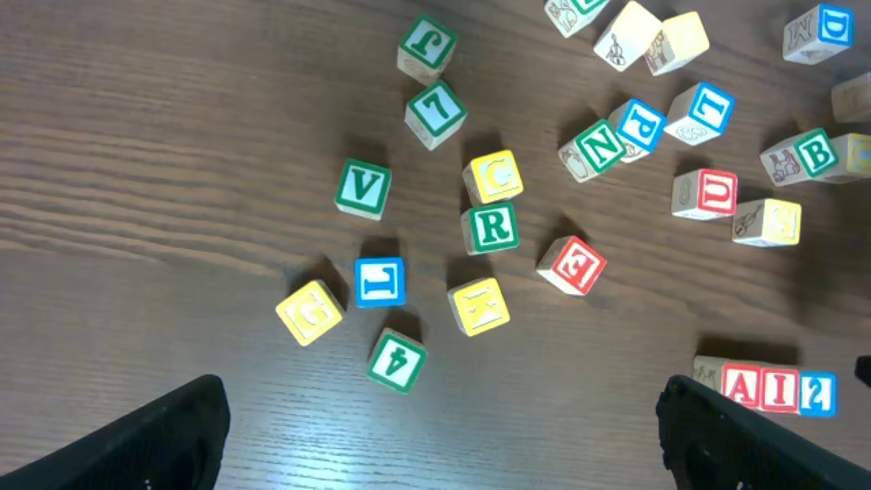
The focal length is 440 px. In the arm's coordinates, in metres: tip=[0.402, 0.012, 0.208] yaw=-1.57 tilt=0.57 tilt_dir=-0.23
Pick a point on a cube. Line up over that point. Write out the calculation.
Cube: pixel (309, 312)
Spot straight below the gripper: (394, 328)
Error right in the picture ≈ -0.052 m
Error up in the picture ≈ 0.010 m
Picture right, in the arm's axes = (cos(yaw), sin(yaw)) = (cos(-1.57), sin(-1.57)) = (0.001, -1.000)
Picture up, in the arm's axes = (-sin(yaw), cos(yaw)) = (1.000, 0.001)
Move = error right × picture right + error up × picture up = -0.052 × (0.001, -1.000) + 0.010 × (1.000, 0.001) = (0.010, 0.052) m
Goal = tip + move = (0.402, 0.012) + (0.010, 0.052) = (0.412, 0.064) m
Distance to move = √(0.010² + 0.052²) = 0.053 m
Lined up before moving (within 0.02 m)? 0.053 ≥ 0.02, so no
